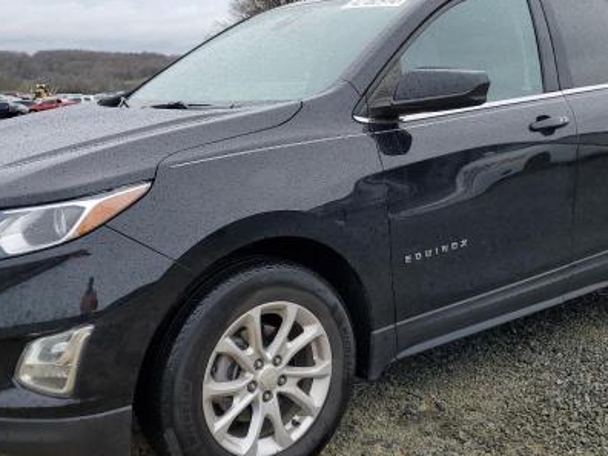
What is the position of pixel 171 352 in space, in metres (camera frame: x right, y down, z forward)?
(-0.40, 0.38, 2.43)

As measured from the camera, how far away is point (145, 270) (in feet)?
7.69

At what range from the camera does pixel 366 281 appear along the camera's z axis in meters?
2.85

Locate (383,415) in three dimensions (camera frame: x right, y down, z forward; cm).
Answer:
(32, 77, 327)

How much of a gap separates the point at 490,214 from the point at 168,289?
1433mm

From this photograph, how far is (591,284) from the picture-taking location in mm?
3805

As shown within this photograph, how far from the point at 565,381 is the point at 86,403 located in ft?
7.16

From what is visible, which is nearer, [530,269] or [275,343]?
[275,343]

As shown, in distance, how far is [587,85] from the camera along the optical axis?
375cm

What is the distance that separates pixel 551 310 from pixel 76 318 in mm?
3095

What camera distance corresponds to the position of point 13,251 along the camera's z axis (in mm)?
2256

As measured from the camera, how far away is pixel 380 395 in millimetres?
3465

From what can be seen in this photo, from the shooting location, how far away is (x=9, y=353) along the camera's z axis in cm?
227

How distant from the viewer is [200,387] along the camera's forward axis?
2.47m

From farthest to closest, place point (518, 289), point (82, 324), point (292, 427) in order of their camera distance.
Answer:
point (518, 289) → point (292, 427) → point (82, 324)

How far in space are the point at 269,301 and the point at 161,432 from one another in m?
0.53

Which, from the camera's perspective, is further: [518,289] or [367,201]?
[518,289]

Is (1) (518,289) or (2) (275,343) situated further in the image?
(1) (518,289)

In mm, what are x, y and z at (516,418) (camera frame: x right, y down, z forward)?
(855, 765, 3197)

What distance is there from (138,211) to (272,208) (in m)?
0.44

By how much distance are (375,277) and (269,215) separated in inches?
20.5

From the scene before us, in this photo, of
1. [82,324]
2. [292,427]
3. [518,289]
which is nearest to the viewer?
[82,324]

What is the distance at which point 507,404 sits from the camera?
3328mm
